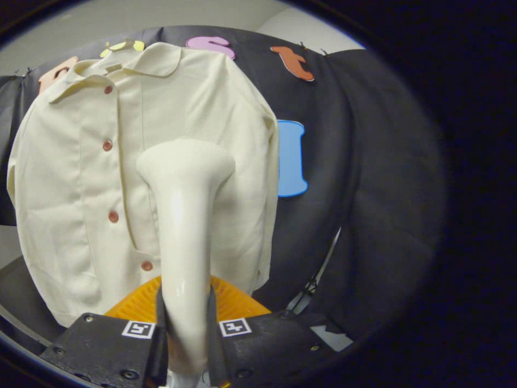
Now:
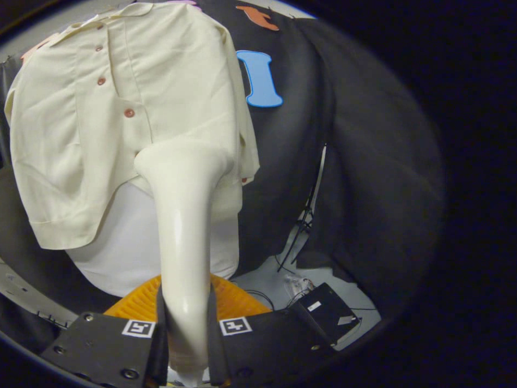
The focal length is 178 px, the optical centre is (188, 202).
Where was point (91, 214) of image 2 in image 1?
hidden
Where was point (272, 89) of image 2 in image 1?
[299, 171]
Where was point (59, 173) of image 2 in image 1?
[77, 289]
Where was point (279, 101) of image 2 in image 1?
[304, 186]
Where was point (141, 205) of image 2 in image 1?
hidden
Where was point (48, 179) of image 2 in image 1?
[66, 289]
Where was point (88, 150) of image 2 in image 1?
[106, 283]
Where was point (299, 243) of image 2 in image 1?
[300, 306]
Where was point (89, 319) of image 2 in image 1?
on the gripper
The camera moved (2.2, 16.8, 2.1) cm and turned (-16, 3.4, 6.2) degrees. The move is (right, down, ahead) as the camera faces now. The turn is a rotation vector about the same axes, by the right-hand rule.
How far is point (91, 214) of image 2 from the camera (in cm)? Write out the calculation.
Match in image 1: hidden, so can't triangulate
Depth by eye ≈ 25.7 cm
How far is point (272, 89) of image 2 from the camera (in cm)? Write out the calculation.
Match in image 1: (299, 171)
Lens distortion: too large to triangulate
Depth by eye ≈ 43.9 cm
